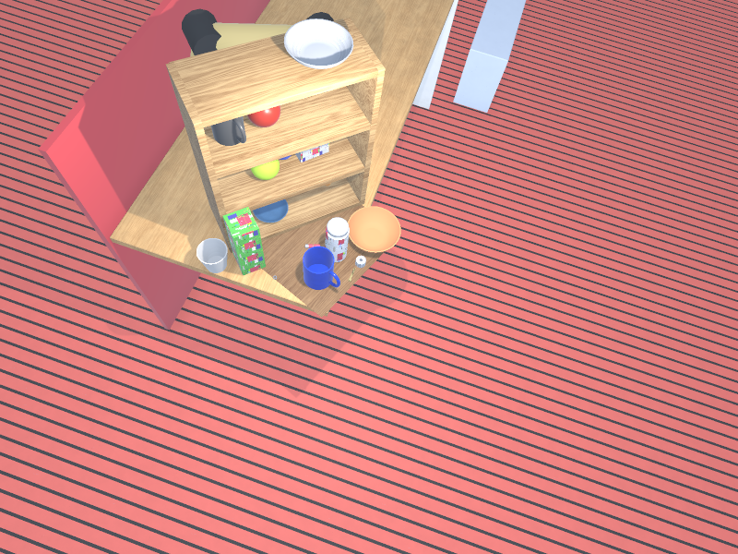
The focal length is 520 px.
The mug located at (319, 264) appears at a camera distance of 1.5 m.
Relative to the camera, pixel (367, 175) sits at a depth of 1.5 m.
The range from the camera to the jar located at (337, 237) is 1.4 m.
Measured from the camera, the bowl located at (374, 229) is 1.6 m away.
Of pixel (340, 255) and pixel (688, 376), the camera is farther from pixel (688, 376).
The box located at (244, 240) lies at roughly 1.3 m from the camera.
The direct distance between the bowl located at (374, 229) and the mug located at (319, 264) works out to 0.2 m.
